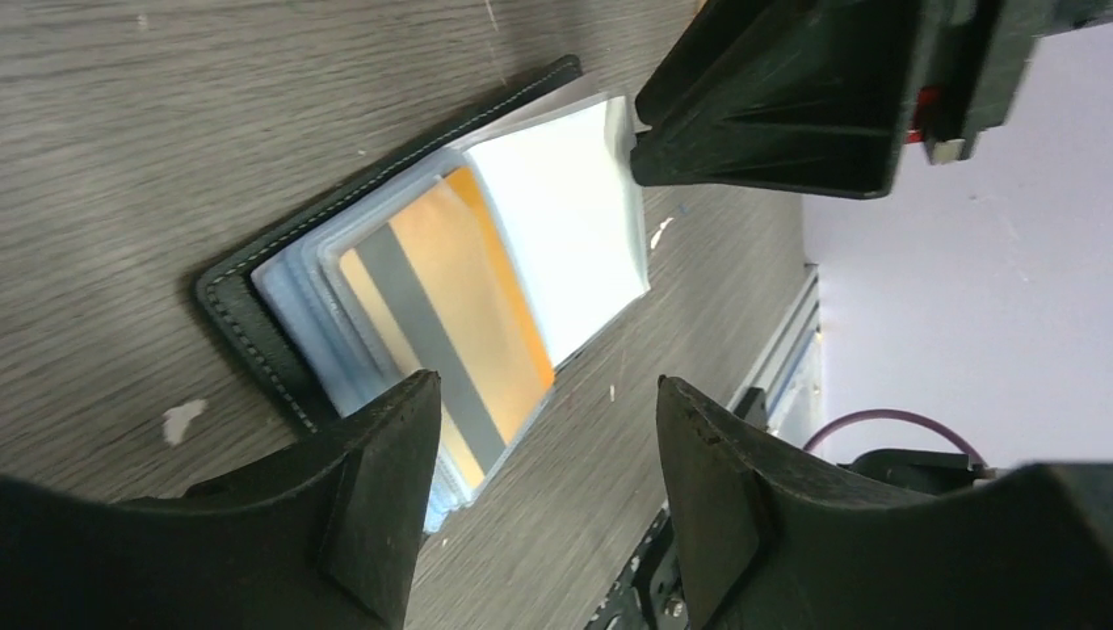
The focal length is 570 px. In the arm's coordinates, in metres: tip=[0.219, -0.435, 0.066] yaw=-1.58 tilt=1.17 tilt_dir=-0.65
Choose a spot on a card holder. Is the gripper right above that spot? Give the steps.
Card holder: pixel (238, 314)
Spot straight below the gripper: (457, 376)
Gap right in the image: about -0.056 m
Gap up in the image: about 0.019 m
Image right, in the arm's axes = (cos(yaw), sin(yaw)) = (cos(-1.58), sin(-1.58)) = (-0.009, -1.000)
Image up, in the arm's axes = (-sin(yaw), cos(yaw)) = (1.000, -0.009)
Move = gap right * image right + gap up * image up = -0.056 * (-0.009, -1.000) + 0.019 * (1.000, -0.009) = (0.020, 0.056) m
New position = tip + move = (0.219, -0.435) + (0.020, 0.056) = (0.239, -0.379) m
Length of the move = sqrt(0.020^2 + 0.056^2) = 0.059 m
Lined up (within 0.02 m)? 0.059 >= 0.02, so no
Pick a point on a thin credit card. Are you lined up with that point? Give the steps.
Thin credit card: pixel (427, 272)
Spot straight below the gripper: (457, 376)
Gap right in the image: about -0.012 m
Gap up in the image: about 0.030 m
Image right, in the arm's axes = (cos(yaw), sin(yaw)) = (cos(-1.58), sin(-1.58)) = (-0.009, -1.000)
Image up, in the arm's axes = (-sin(yaw), cos(yaw)) = (1.000, -0.009)
Move = gap right * image right + gap up * image up = -0.012 * (-0.009, -1.000) + 0.030 * (1.000, -0.009) = (0.030, 0.012) m
New position = tip + move = (0.219, -0.435) + (0.030, 0.012) = (0.249, -0.423) m
Length of the move = sqrt(0.030^2 + 0.012^2) = 0.032 m
Lined up (within 0.02 m)? 0.032 >= 0.02, so no
